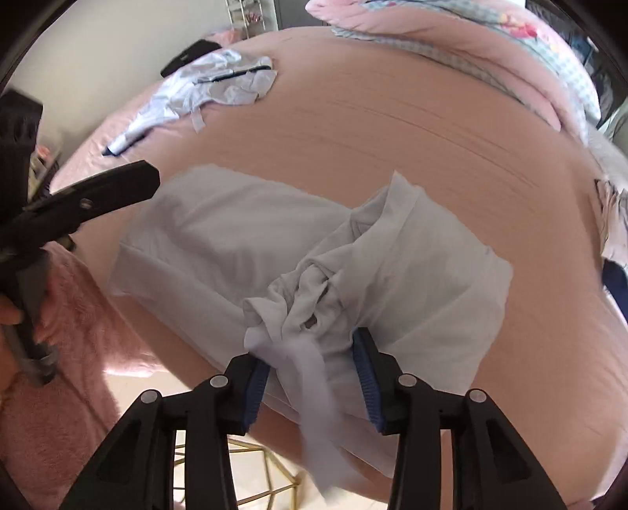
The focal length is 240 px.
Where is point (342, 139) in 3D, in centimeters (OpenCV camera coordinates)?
(3.7, -17.3, 28.3)

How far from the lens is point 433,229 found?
0.13 meters

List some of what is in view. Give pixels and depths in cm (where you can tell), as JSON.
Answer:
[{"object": "pink bed sheet", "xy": [392, 134], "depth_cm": 29.2}, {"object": "bunched folds", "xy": [311, 291], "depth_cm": 11.2}, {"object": "pale lilac garment", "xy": [220, 234]}, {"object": "folded pink quilt", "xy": [451, 42]}, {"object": "blurred white strip", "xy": [316, 396], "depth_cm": 10.0}, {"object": "pink rug", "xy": [78, 354]}]

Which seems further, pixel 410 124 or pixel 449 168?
pixel 410 124

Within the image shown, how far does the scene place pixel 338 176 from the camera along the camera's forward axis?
0.805 ft

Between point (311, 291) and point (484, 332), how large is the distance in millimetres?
103

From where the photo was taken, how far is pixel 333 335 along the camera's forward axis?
0.11 m

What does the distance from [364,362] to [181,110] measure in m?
0.48

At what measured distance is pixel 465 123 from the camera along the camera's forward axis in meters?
0.33

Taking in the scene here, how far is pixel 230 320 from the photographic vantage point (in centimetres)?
14.5

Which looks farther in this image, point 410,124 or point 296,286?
point 410,124

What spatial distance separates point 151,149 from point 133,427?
1.429 feet

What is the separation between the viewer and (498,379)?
13.6cm

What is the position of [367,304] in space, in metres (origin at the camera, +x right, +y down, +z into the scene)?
(0.027, 0.016, 0.118)

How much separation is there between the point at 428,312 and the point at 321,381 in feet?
0.21

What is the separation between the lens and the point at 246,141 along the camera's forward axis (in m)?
0.29

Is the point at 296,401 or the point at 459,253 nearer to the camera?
the point at 296,401

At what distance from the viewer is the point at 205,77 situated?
1.156ft
